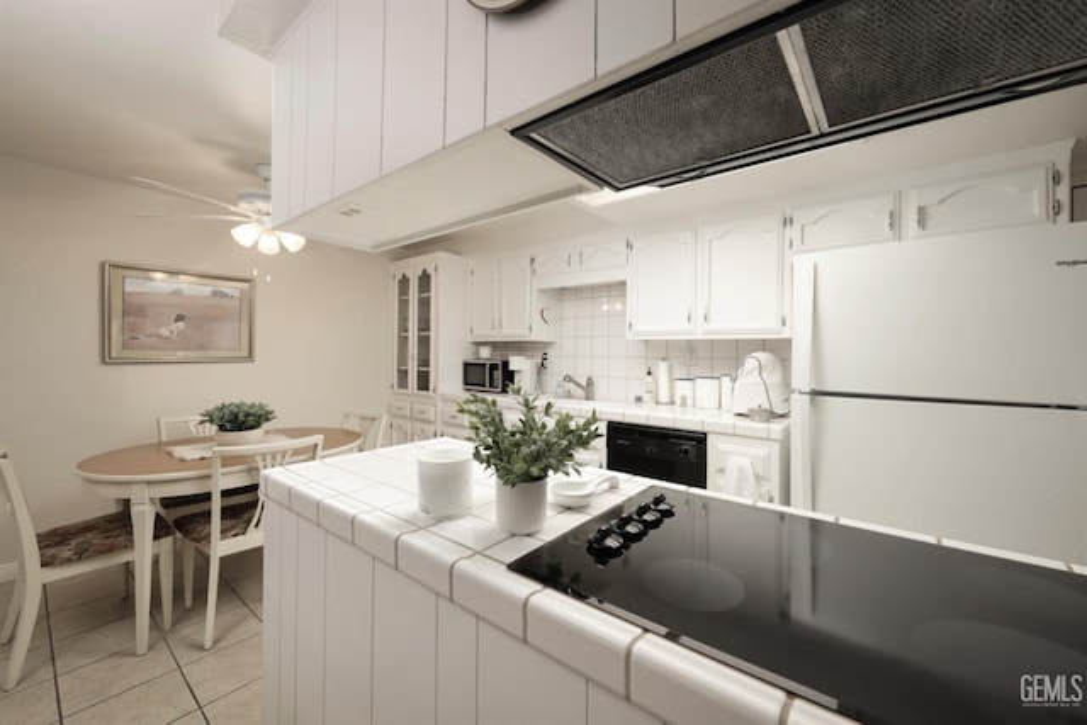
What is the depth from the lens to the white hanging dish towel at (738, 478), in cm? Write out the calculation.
Edges: (741, 455), (741, 498)
Physical size across the view ≈ 20.3 cm
Apparent size = 498 − 455 = 43 px
Focal length ≈ 440 px
Distance from the camera = focal length × physical size ÷ apparent size = 440 × 20.3 ÷ 43 = 207.7 cm
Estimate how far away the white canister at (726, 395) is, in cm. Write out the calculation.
Edges: (726, 375), (727, 411)
Physical size across the view ≈ 21.4 cm
Apparent size = √((727 − 726)² + (411 − 375)²) = 36 px
Distance from the camera = focal length × physical size ÷ apparent size = 440 × 21.4 ÷ 36 = 261.6 cm
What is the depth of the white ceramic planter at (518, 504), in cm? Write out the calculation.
Edges: (522, 482), (522, 536)
Physical size across the view ≈ 10.2 cm
Apparent size = 536 − 482 = 54 px
Distance from the camera = focal length × physical size ÷ apparent size = 440 × 10.2 ÷ 54 = 83.1 cm
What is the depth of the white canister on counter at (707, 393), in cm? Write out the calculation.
Edges: (707, 376), (707, 409)
Physical size across the view ≈ 19.2 cm
Apparent size = 409 − 376 = 33 px
Distance from the camera = focal length × physical size ÷ apparent size = 440 × 19.2 ÷ 33 = 256.0 cm
